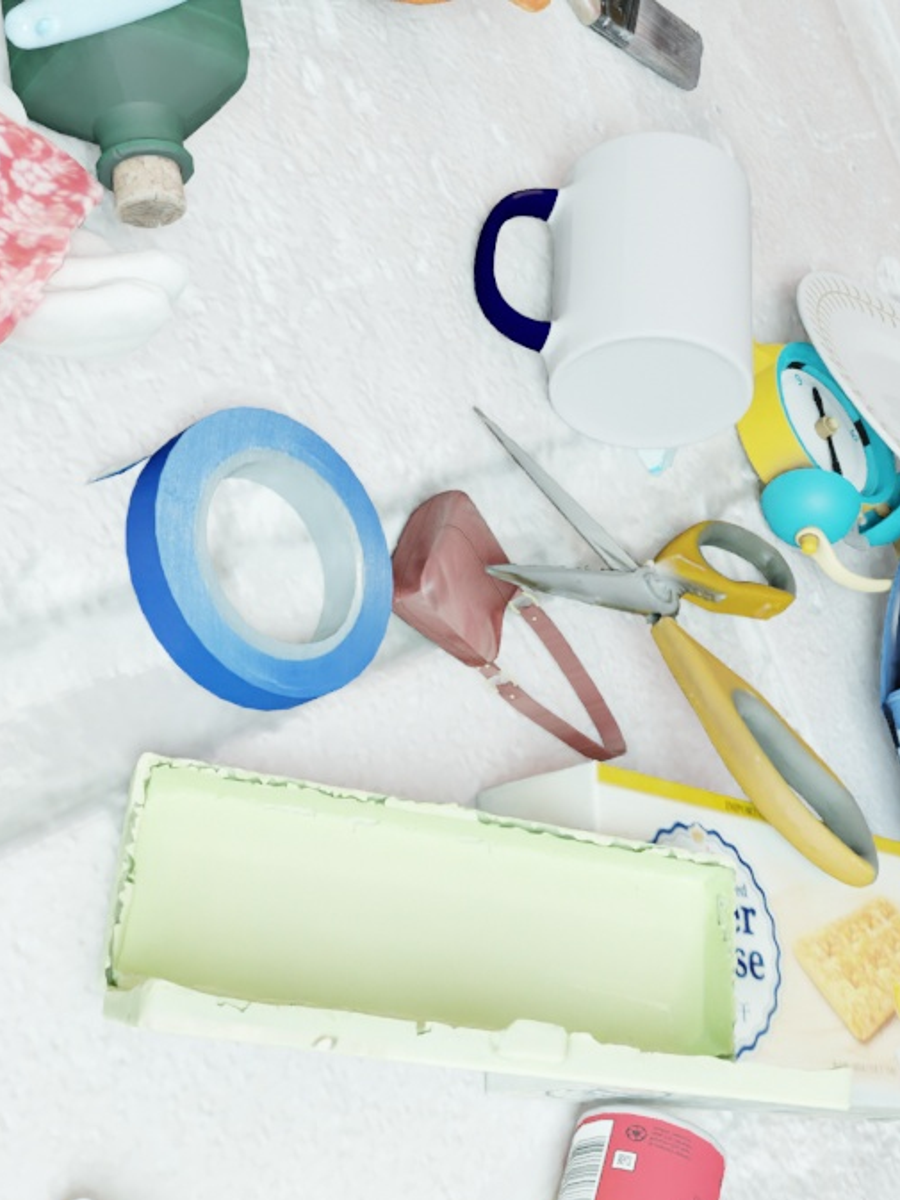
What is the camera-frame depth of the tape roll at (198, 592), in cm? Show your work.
Opposite edges: (257, 408), (259, 710)
Real size parallel to the image plane ≈ 9.4 cm
Apparent size = √((259 − 257)² + (710 − 408)²) = 302 px
Focal length ≈ 1640 px
Depth = focal length × real size ÷ apparent size = 1640 × 9.4 ÷ 302 = 51.0 cm
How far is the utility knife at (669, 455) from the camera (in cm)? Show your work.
Opposite edges: (750, 280), (648, 474)
Real size parallel to the image plane ≈ 9.7 cm
Apparent size = √((750 − 648)² + (474 − 280)²) = 219 px
Depth = focal length × real size ÷ apparent size = 1640 × 9.7 ÷ 219 = 72.6 cm
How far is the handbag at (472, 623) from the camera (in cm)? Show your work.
Opposite edges: (427, 498), (605, 760)
Real size parallel to the image plane ≈ 11.2 cm
Apparent size = √((605 − 427)² + (760 − 498)²) = 317 px
Depth = focal length × real size ÷ apparent size = 1640 × 11.2 ÷ 317 = 57.9 cm
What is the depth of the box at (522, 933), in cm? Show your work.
Opposite edges: (104, 966), (850, 1075)
Real size parallel to the image plane ≈ 20.5 cm
Apparent size = √((850 − 104)² + (1075 − 966)²) = 754 px
Depth = focal length × real size ÷ apparent size = 1640 × 20.5 ÷ 754 = 44.6 cm
